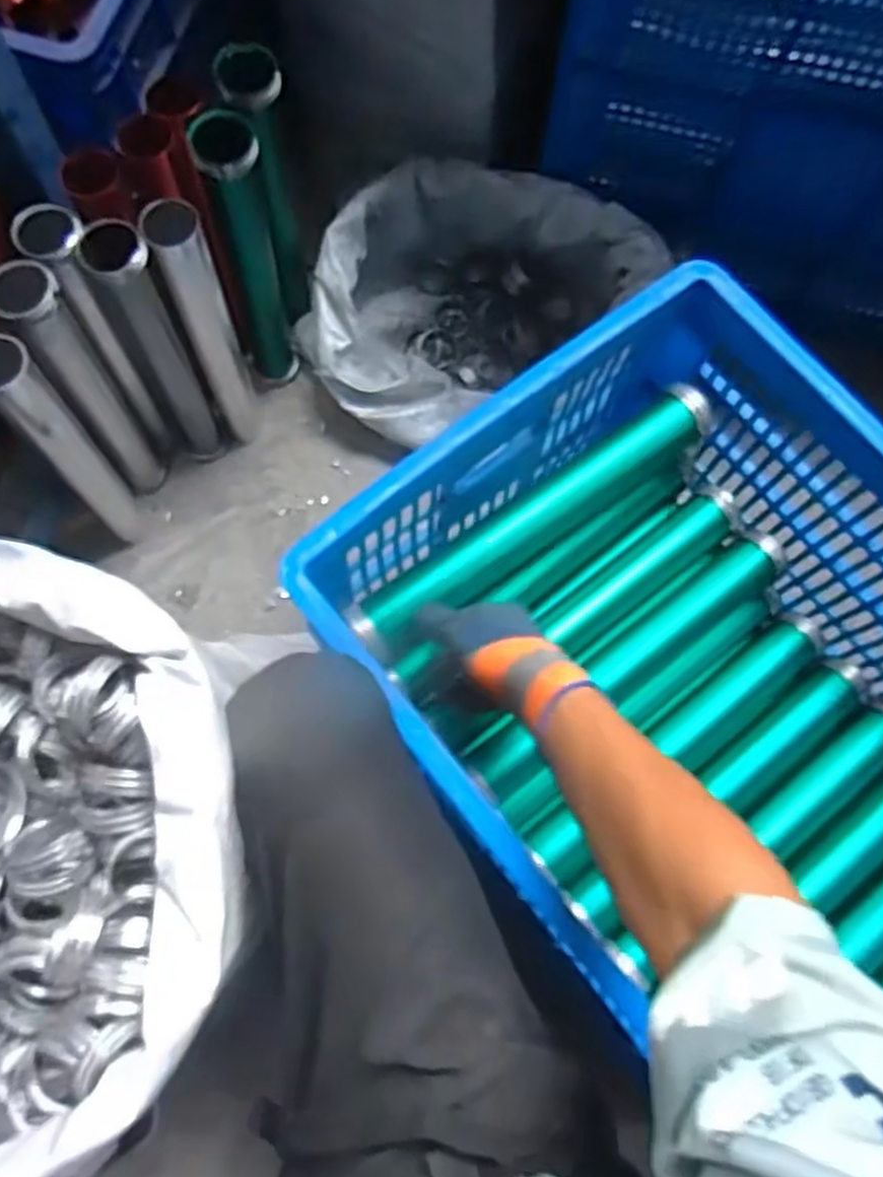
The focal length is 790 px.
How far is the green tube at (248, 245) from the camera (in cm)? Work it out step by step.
Endpoints: (208, 108), (292, 377)
True span ≈ 32.2 cm
Span in the image = √((292 - 208)² + (377 - 108)²) = 282 px
Depth = focal length × true span / span in the image = 790 × 32.2 / 282 = 90.2 cm
